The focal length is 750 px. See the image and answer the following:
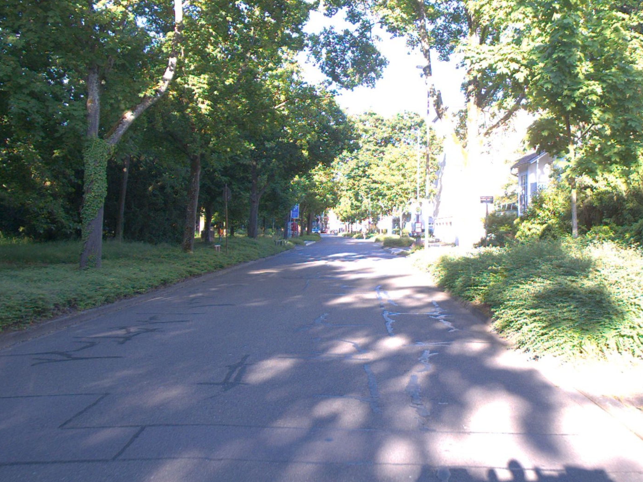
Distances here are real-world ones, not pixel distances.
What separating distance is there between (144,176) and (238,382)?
1410 inches

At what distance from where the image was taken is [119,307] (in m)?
15.4

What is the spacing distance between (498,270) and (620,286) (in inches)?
173

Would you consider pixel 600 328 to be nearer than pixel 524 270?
Yes

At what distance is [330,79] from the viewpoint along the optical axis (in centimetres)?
3044

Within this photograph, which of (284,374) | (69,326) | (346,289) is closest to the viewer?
(284,374)

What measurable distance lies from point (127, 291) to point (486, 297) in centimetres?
776

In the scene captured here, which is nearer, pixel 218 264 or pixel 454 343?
pixel 454 343

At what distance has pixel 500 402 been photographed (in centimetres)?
670

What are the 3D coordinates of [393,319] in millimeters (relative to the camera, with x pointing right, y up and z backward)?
(1254, -1292, -12904)

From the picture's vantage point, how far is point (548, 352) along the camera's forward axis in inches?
345

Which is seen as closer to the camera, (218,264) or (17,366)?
(17,366)

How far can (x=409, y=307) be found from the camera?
14904 millimetres

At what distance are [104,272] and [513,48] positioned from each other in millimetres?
10467

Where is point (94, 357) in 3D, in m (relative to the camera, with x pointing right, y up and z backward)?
(-2.78, -1.36, -9.42)

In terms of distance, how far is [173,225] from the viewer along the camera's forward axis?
1859 inches

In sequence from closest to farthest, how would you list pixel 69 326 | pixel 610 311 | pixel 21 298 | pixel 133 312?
pixel 610 311 → pixel 21 298 → pixel 69 326 → pixel 133 312

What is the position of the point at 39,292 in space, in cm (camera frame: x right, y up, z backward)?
(-467, -81, -1279)

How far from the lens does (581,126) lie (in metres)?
13.5

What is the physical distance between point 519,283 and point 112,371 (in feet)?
20.6

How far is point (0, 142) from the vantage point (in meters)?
26.9

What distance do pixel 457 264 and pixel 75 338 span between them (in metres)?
9.81

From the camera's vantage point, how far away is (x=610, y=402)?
660 centimetres
